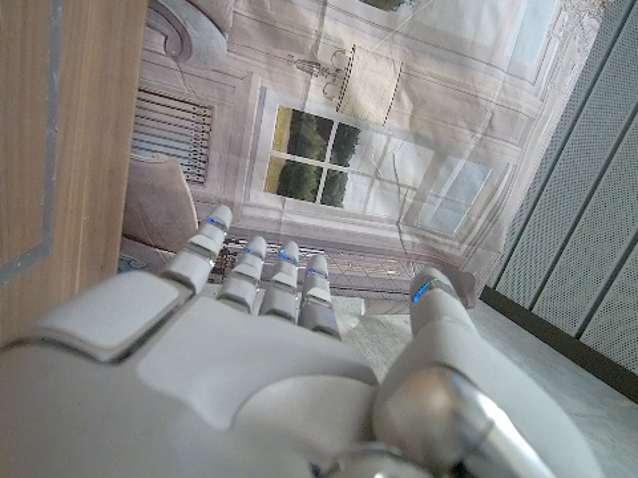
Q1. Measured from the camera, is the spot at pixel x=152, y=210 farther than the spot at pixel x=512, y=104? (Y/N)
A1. N.

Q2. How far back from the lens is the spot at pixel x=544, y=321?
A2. Maybe 1299mm.

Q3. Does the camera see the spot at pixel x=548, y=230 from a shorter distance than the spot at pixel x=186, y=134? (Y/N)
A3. N.

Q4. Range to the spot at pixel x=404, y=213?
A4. I'd estimate 744mm.

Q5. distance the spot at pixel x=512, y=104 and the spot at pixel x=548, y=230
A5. Around 942mm, point to point.

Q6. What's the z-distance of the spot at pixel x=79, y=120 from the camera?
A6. Somewhere near 313mm.

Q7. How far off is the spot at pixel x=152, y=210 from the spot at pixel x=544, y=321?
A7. approx 1513mm

